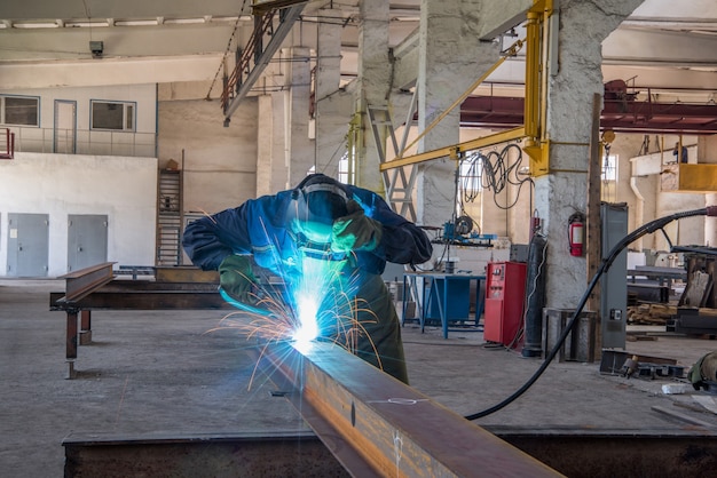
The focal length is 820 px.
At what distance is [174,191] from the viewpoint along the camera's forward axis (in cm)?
2433

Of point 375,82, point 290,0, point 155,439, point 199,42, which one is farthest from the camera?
point 199,42

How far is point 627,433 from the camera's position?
2932 mm

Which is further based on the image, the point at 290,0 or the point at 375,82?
the point at 375,82

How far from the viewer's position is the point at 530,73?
321 inches

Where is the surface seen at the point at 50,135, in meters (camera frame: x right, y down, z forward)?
(-7.96, -2.68, 21.25)

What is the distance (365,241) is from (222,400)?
2272 millimetres

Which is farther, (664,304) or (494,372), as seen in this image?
(664,304)

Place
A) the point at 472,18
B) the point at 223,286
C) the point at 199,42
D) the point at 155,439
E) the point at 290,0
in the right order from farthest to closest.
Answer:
the point at 199,42
the point at 472,18
the point at 290,0
the point at 223,286
the point at 155,439

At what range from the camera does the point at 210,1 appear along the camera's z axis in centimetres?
1574

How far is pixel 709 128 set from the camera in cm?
1802

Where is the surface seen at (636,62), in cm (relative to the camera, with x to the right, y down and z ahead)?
(560, -357, 1655)

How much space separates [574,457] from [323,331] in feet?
5.31

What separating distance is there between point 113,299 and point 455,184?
17.3 ft

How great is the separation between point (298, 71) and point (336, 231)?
1398 cm

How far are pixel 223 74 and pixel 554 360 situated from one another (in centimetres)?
1515

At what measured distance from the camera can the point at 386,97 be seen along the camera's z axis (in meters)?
14.2

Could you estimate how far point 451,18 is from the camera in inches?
423

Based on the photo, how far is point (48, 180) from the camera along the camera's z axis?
811 inches

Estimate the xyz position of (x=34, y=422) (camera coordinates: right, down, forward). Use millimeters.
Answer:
(-1845, 1048, 4684)

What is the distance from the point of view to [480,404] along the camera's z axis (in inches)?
219

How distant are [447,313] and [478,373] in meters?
2.52

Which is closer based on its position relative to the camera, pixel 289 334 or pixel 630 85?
pixel 289 334
